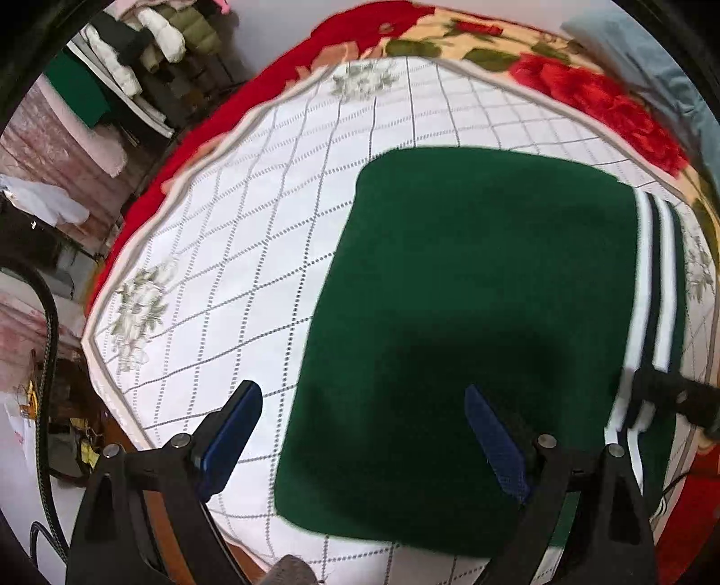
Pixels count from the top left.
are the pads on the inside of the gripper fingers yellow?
no, the pads on the gripper fingers are blue.
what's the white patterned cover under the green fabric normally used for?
covering a bed
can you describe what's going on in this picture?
a gripper with two dark fingers and blue pads is held over a bed, where a dark green piece of fabric with white stripes is laid out folded. under it is a white cover with a grid pattern and flower prints, with red floral bedding around the edge. off to the left there are clothes hanging up and some pinkish curtain-like fabric.
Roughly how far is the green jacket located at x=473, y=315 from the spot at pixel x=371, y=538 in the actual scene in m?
0.155 meters.
